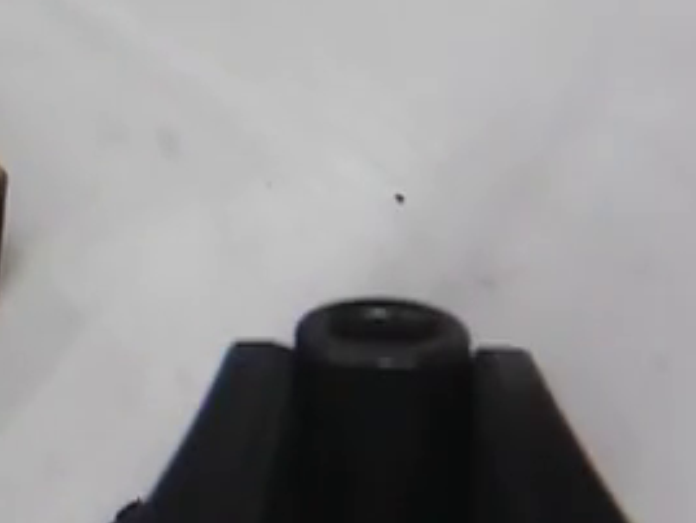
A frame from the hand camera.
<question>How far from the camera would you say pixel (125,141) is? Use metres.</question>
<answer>0.419 m</answer>
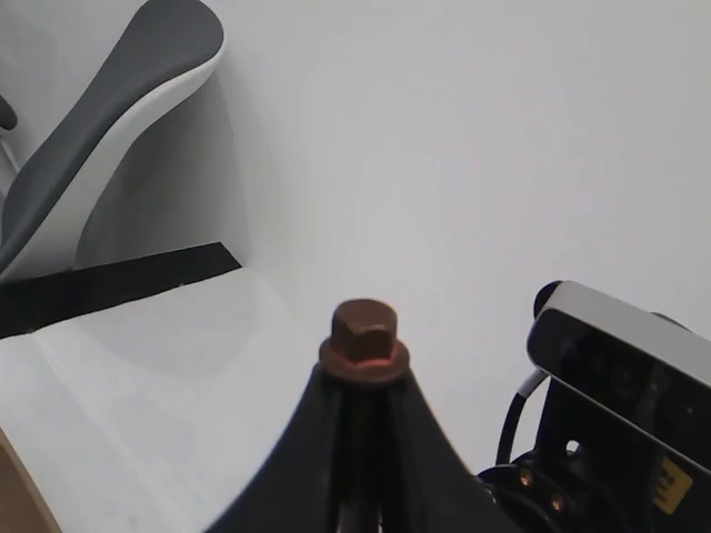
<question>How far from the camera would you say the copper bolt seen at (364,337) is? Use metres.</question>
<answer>0.096 m</answer>
